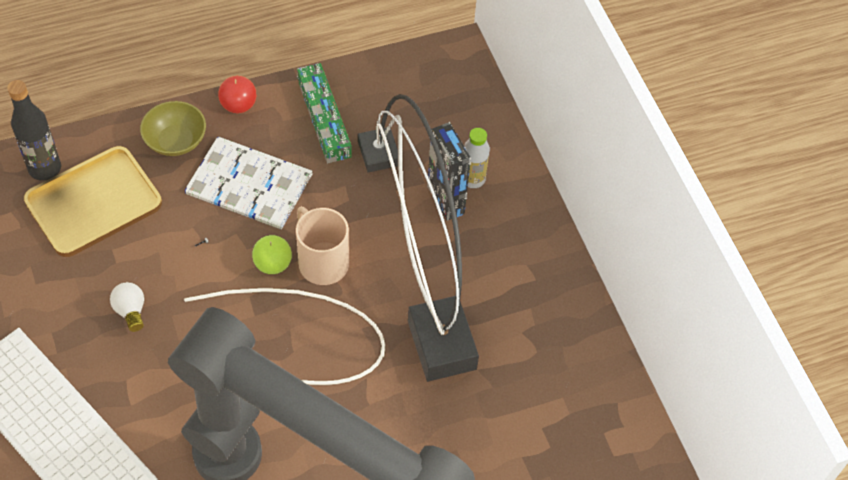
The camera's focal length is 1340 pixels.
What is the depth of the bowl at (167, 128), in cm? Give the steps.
True size: about 11.7 cm
Edges: (140, 128), (205, 128)
Size in pixels = 205 - 140 = 65 px
Distance = focal length * true size / size in pixels = 1340 * 11.7 / 65 = 241.2 cm
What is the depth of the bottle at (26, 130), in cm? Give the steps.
True size: about 5.7 cm
Edges: (15, 135), (47, 124)
Size in pixels = sqrt((47 - 15)^2 + (135 - 124)^2) = 34 px
Distance = focal length * true size / size in pixels = 1340 * 5.7 / 34 = 224.6 cm
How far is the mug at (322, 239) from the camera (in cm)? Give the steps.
True size: about 13.2 cm
Edges: (322, 208), (322, 284)
Size in pixels = 284 - 208 = 76 px
Distance = focal length * true size / size in pixels = 1340 * 13.2 / 76 = 232.7 cm
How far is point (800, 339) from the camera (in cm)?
299.4
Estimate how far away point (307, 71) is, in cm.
251.8
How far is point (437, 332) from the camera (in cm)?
221.6
